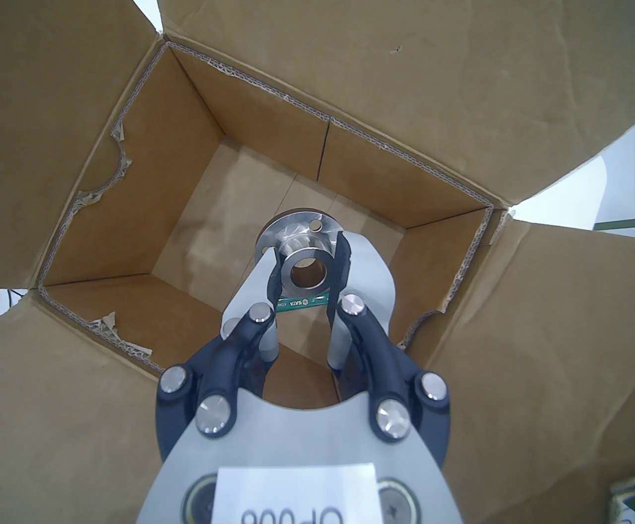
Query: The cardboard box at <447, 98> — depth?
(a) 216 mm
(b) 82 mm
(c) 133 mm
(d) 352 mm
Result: c
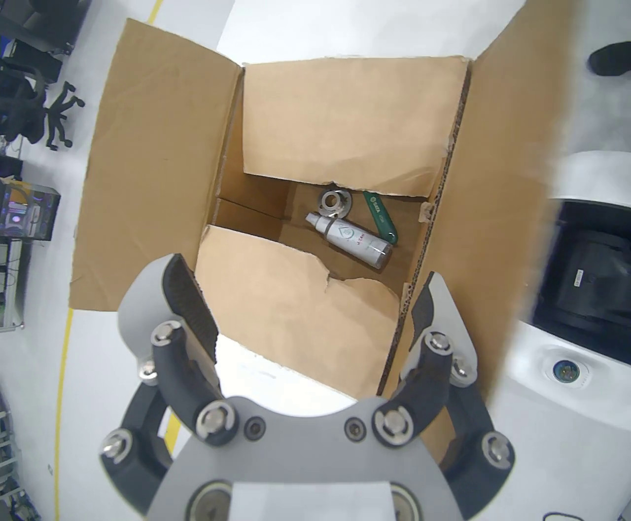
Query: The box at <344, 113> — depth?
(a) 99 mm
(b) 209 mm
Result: b
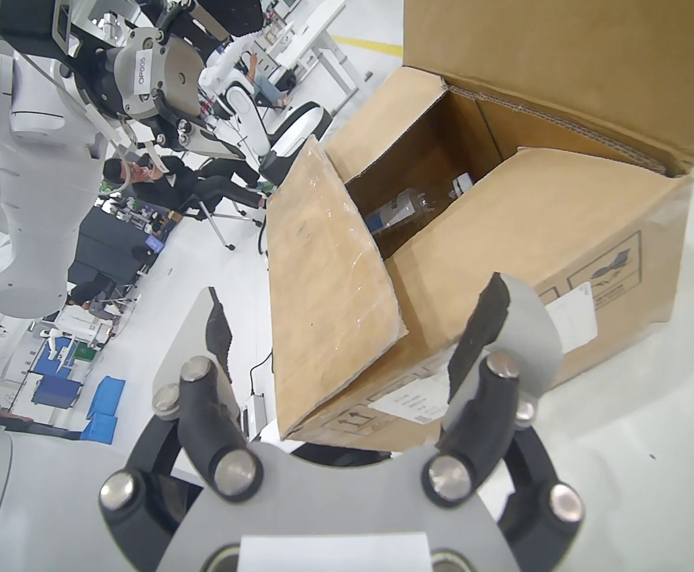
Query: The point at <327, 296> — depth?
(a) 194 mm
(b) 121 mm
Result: a
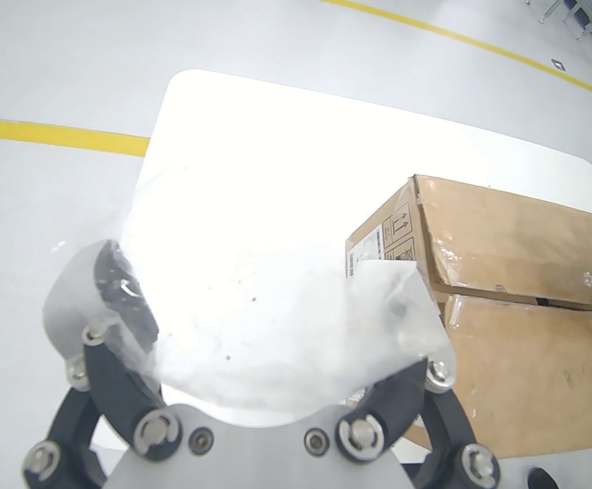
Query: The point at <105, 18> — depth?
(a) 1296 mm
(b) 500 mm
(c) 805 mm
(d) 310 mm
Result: a
